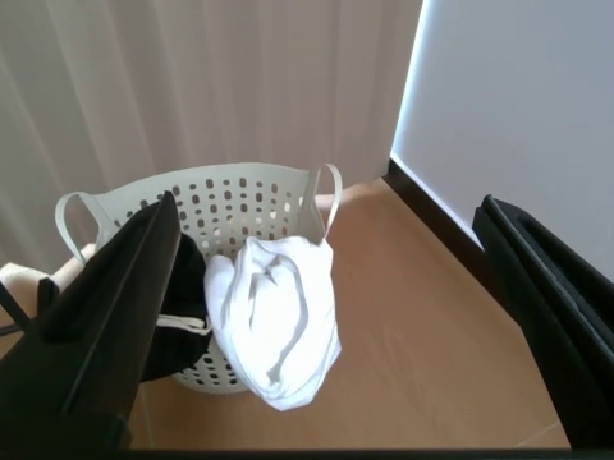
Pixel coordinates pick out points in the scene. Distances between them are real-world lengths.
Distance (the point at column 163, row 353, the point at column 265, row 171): 17 in.
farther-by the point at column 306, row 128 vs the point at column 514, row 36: 10 in.
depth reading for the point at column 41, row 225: 36 in.
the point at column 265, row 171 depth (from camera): 33 in.
